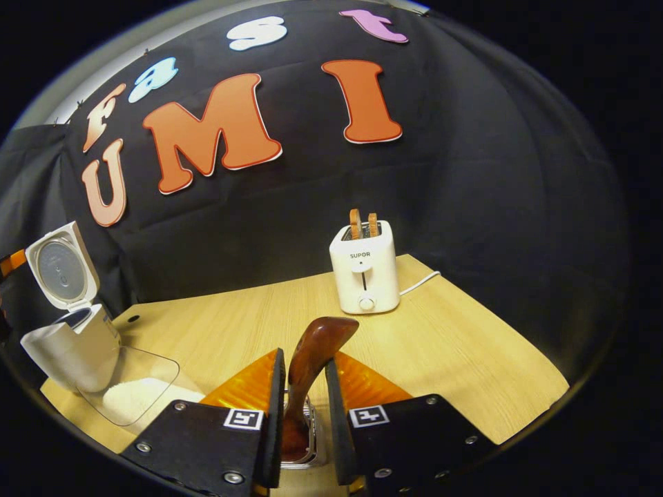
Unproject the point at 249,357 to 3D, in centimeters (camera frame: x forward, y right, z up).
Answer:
(34.2, -14.4, -23.1)

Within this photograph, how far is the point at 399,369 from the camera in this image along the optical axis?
0.27 metres

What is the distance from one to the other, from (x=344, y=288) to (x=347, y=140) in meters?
0.39

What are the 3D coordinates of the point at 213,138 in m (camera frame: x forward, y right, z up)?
(0.427, -0.280, 0.317)

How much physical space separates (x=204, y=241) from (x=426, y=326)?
1.946ft

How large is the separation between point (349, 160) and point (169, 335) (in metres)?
0.70

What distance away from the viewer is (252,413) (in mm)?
59

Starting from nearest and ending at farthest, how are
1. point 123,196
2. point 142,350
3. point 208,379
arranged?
point 208,379
point 142,350
point 123,196

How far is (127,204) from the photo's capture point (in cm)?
45.5

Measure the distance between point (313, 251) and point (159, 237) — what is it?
0.48 m

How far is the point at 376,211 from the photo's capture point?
1.861ft

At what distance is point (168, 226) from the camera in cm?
50.8

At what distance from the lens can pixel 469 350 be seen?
0.870 feet

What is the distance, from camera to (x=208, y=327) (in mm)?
455

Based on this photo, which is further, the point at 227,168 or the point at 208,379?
the point at 227,168

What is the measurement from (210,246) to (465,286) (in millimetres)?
781

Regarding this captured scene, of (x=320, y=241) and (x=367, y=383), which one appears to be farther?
(x=320, y=241)

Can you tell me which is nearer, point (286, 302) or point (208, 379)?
point (208, 379)

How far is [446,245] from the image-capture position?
0.59 m

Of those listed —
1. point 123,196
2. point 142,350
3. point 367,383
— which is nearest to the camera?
point 367,383

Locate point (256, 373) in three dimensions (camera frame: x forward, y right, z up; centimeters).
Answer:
(9.8, -3.9, -7.9)

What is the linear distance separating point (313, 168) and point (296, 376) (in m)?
0.49

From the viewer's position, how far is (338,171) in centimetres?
50.9
